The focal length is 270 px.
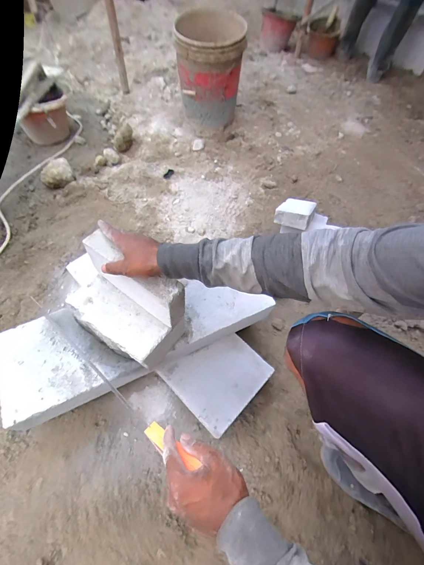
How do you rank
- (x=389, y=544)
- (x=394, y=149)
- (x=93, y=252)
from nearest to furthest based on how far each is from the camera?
(x=93, y=252), (x=389, y=544), (x=394, y=149)

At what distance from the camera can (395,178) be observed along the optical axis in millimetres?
1160

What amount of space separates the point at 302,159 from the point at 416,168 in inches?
20.07

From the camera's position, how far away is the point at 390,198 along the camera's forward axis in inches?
42.48

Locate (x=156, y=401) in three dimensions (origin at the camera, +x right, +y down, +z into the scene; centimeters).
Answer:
(-13.7, 29.4, 66.1)

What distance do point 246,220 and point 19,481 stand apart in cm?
95.3

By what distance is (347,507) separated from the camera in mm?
560

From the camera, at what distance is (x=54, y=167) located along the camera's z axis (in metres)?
1.12

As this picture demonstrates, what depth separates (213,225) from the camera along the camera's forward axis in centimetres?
97.6

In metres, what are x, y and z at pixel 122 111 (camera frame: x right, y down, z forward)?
(-0.507, -0.971, 1.524)

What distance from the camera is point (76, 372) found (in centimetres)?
54.3

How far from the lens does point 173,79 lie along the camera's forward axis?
1.68 meters

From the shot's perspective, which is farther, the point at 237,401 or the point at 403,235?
the point at 237,401

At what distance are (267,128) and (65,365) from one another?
139.3 cm

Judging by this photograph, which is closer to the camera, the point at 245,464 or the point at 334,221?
the point at 245,464

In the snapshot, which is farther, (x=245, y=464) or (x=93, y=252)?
(x=245, y=464)

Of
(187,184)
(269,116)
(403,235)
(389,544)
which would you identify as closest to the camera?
(403,235)

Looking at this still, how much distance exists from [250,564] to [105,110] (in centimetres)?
193.4

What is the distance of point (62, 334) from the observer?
57.8 cm

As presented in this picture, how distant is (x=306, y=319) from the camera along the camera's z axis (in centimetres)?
38.3

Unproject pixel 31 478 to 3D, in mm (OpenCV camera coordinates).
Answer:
(-385, 418, 572)

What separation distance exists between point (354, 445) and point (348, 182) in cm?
110.7

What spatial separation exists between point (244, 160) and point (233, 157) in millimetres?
69
